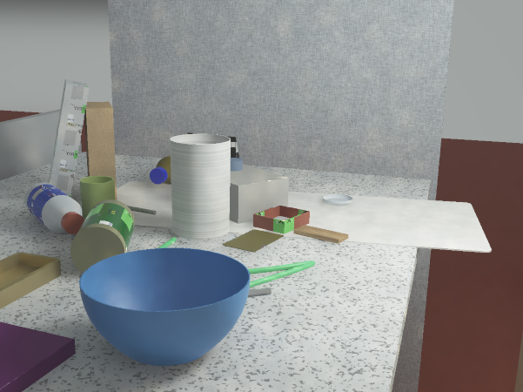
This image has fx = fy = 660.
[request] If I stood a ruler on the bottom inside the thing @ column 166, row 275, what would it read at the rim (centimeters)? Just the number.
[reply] 6.7
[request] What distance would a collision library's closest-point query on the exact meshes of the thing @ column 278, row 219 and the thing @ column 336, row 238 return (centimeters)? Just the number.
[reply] 0.9
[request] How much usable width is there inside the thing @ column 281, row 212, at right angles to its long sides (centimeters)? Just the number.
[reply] 5.3
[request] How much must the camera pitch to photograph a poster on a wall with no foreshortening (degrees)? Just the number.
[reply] 15
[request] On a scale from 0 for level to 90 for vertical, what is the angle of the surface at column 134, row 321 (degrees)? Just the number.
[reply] 83
